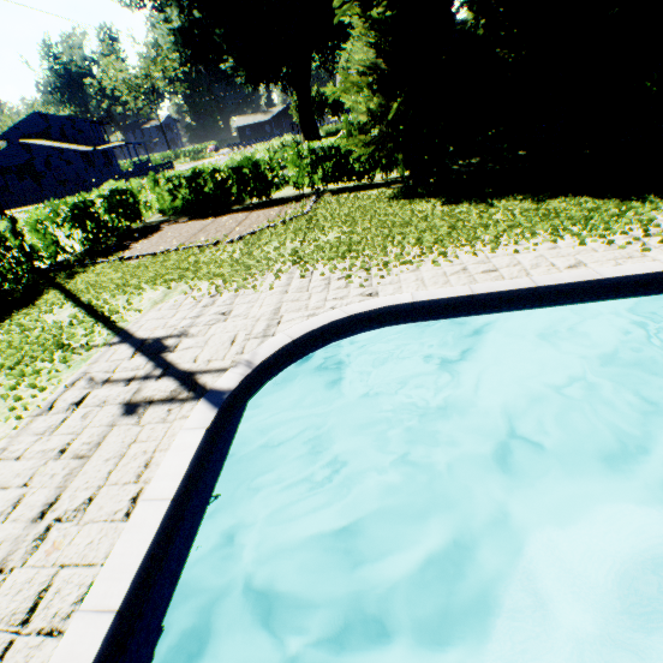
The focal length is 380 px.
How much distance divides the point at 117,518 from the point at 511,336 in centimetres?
546

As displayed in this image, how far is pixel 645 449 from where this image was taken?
240 inches

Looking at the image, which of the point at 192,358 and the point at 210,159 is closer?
the point at 192,358

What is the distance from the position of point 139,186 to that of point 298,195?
21.6 feet

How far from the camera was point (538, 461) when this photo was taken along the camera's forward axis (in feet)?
20.7

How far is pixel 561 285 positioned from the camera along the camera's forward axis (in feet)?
17.7

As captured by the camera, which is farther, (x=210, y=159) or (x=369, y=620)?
(x=210, y=159)

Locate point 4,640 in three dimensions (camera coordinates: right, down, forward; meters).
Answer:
(-2.17, 2.04, 2.51)

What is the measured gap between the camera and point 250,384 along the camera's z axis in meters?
4.89

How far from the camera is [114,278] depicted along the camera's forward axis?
9.67 m

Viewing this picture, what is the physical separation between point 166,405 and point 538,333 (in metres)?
5.28

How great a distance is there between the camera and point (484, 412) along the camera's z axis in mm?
6667

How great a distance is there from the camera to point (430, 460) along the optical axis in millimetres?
6780

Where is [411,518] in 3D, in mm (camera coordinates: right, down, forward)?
(1207, 2837, 5951)

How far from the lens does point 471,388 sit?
6.43 metres

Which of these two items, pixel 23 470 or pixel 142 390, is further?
pixel 142 390

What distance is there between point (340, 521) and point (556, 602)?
292 cm

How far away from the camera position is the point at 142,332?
21.2 feet

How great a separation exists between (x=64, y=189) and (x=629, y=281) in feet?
160

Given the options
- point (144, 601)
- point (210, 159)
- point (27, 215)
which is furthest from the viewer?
point (210, 159)

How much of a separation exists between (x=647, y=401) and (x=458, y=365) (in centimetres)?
307

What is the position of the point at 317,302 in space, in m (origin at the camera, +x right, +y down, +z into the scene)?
(-0.23, -0.49, 6.29)

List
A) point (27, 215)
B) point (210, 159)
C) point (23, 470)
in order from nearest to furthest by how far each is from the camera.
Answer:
point (23, 470)
point (27, 215)
point (210, 159)
